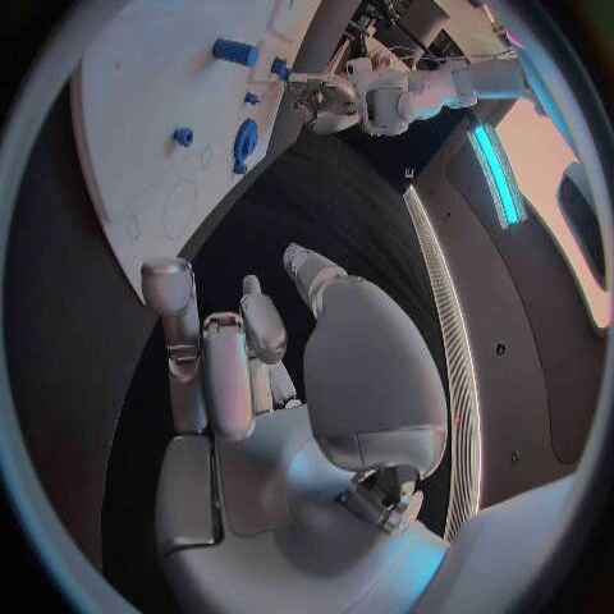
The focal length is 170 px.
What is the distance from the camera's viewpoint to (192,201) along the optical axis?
0.598ft

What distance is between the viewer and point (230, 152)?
0.215 metres

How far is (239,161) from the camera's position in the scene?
0.792 feet

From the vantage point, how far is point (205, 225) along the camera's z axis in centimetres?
26.6

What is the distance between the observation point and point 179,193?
0.148 m

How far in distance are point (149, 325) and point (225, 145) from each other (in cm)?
23.4

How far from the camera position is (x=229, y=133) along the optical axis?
18.2 centimetres

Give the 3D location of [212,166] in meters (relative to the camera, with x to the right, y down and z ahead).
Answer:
(-0.126, -0.154, 0.190)

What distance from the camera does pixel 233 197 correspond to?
33.5 centimetres

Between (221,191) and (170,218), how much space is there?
0.420 ft

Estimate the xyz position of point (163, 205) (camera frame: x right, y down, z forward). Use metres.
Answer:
(-0.143, -0.081, 0.128)

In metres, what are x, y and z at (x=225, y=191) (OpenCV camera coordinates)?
(-0.142, -0.167, 0.269)

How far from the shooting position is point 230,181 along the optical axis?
0.882ft

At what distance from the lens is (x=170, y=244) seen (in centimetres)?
17.3
